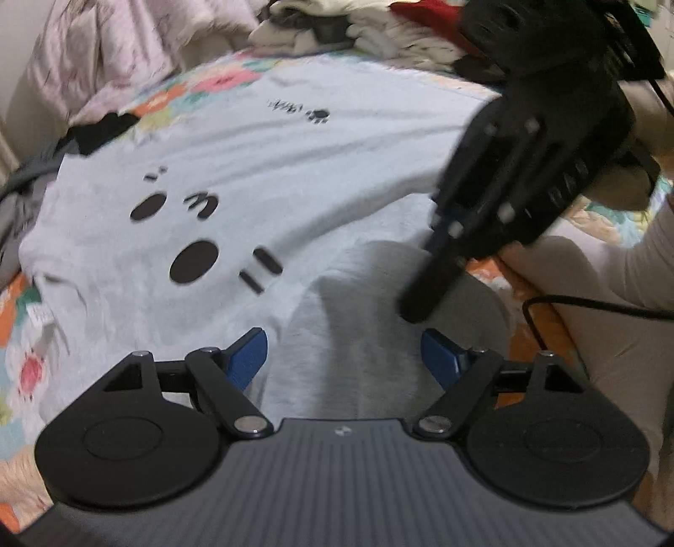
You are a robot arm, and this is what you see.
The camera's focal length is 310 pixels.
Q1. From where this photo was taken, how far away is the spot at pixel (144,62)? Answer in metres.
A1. roughly 0.667 m

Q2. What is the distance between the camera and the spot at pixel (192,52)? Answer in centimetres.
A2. roughly 88.4 cm

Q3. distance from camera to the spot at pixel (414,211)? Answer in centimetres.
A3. roughly 26.4 cm

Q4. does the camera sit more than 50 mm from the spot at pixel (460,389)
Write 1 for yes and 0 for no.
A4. 1

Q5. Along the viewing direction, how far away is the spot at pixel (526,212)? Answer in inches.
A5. roughly 4.2 in

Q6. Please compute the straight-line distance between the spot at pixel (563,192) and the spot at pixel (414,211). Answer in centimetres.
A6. roughly 17.0 cm

